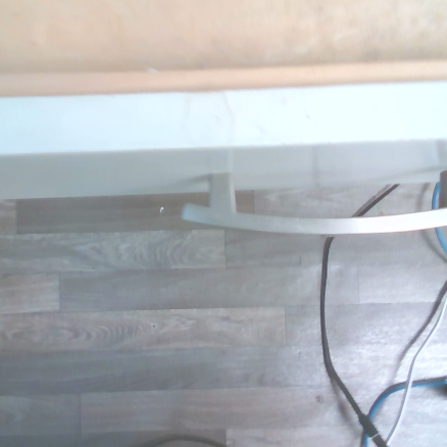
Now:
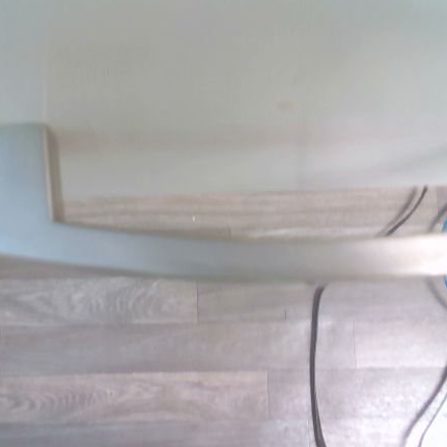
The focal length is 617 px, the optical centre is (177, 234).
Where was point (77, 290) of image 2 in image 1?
[123, 241]
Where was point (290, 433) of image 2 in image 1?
[303, 356]
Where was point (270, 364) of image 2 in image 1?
[287, 301]
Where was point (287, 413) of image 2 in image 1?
[301, 341]
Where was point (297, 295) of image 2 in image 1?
[310, 244]
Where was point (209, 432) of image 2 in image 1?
[236, 357]
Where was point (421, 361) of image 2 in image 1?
[415, 298]
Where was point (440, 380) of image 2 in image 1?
[430, 312]
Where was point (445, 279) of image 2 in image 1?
[436, 229]
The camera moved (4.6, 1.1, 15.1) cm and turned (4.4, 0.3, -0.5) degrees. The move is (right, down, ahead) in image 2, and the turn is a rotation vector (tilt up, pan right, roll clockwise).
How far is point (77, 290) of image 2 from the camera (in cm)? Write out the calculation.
Same point in image 1: (123, 241)
Lens distortion: small
Corrected for the turn = (123, 241) rotated by (-4.4, -0.3, 0.5) degrees = (119, 288)
Shift in x = 119 - 77 = 42 px
Pixels from centre = 119 - 177 = -58 px
Depth = (focal length * move right - pixels from centre * move ahead) / shift = (617 * 4.6 - (-58) * 15.1) / 42 = (2838.2 - (-875.8)) / 42 = 3714 / 42 = 88.4 cm
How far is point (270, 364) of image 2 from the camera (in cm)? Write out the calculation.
Same point in image 1: (287, 301)
Lens distortion: small
Corrected for the turn = (287, 301) rotated by (-4.4, -0.3, 0.5) degrees = (284, 350)
Shift in x = 284 - 270 = 14 px
Pixels from centre = 284 - 177 = 107 px
Depth = (focal length * move right - pixels from centre * move ahead) / shift = (617 * 4.6 - 107 * 15.1) / 14 = (2838.2 - 1615.7) / 14 = 1222.5 / 14 = 87.3 cm
